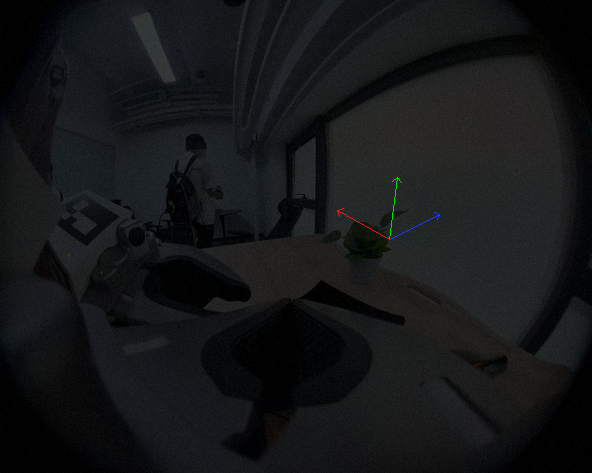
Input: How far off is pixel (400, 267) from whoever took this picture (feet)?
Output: 2.4
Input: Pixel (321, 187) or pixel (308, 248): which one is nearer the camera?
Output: pixel (308, 248)
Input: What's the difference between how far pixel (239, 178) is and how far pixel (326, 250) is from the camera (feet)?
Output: 6.6
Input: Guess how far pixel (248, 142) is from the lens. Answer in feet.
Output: 7.3
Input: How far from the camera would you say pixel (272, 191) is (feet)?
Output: 6.9
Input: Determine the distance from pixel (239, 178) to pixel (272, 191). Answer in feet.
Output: 3.6
